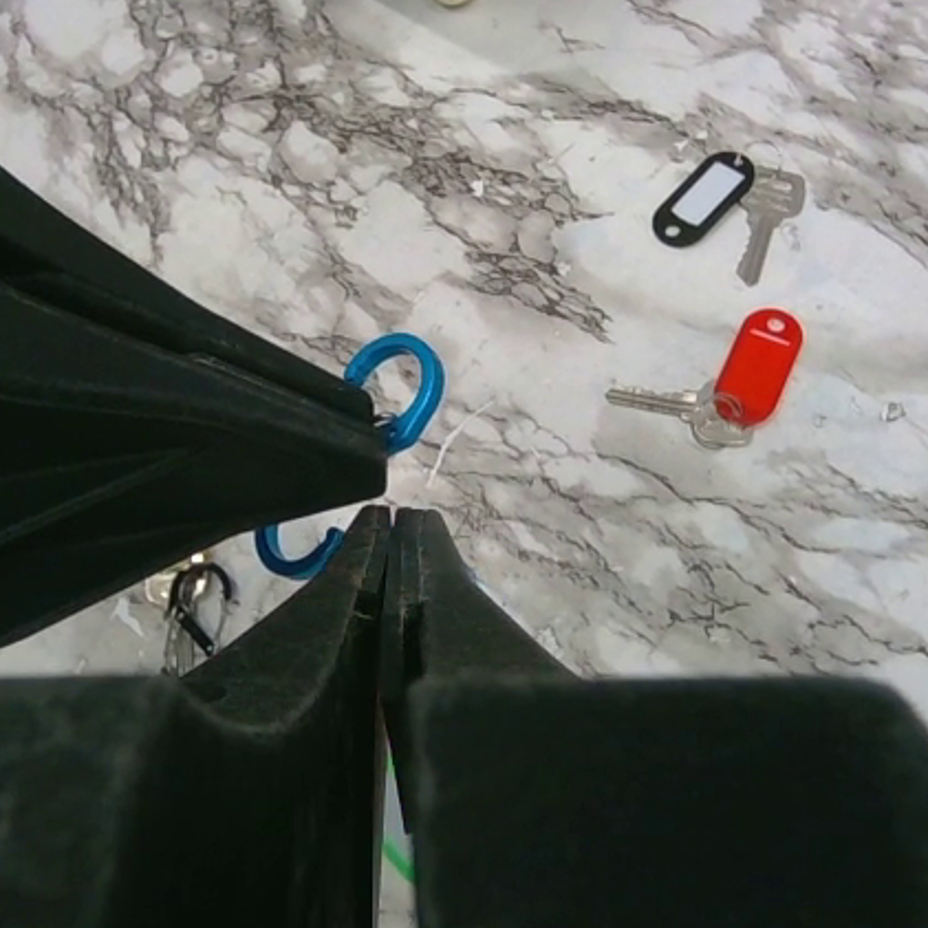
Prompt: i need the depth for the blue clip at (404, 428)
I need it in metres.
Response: approximately 0.159 metres

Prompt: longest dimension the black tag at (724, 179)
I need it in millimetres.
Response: approximately 49 millimetres

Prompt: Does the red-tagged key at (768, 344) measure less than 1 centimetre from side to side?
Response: nope

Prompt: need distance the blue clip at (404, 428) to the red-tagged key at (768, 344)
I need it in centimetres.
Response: approximately 20.5 centimetres

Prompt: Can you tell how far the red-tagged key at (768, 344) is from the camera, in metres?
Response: approximately 0.317 metres

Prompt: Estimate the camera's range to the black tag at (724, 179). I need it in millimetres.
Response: approximately 345 millimetres

